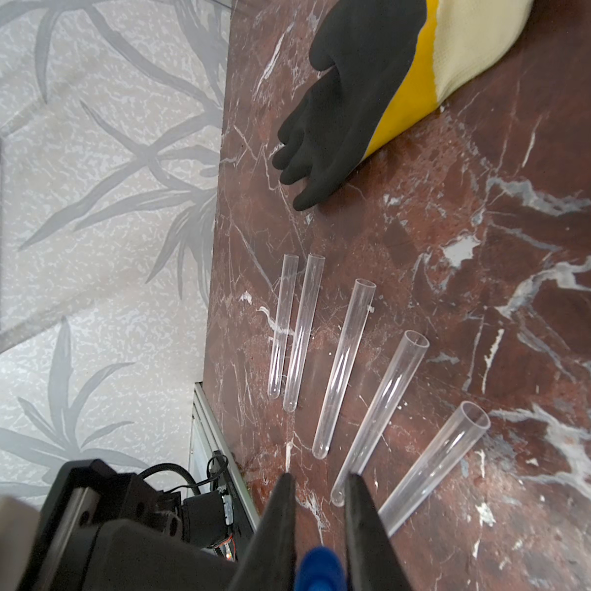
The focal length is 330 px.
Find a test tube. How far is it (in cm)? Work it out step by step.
Position in the image: (316, 261)
Opposite edges: (286, 411), (317, 254)
Size in pixels = sqrt((317 - 286)^2 + (411 - 254)^2) = 160 px
True size: about 15.5 cm
Depth = focal length * true size / size in pixels = 330 * 15.5 / 160 = 32.0 cm
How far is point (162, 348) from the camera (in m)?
0.70
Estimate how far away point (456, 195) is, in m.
0.18
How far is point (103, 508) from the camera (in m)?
0.14
